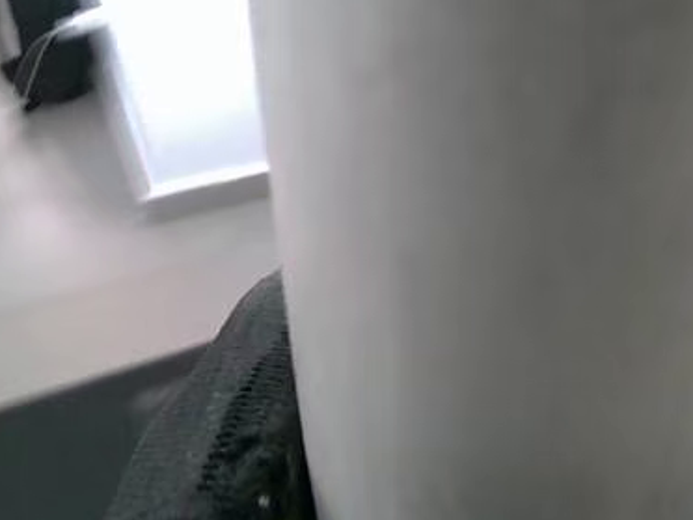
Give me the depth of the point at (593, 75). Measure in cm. Looks like 4.1 cm.
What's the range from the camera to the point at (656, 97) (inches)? 1.6 in or so.
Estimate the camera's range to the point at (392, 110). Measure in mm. The camera is 46 mm from the point at (392, 110).
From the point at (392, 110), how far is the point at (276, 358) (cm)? Around 3.1 cm, point to point.
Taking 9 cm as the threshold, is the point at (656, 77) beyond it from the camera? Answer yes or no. No.
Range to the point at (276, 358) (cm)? The point at (276, 358) sits about 6.9 cm away.
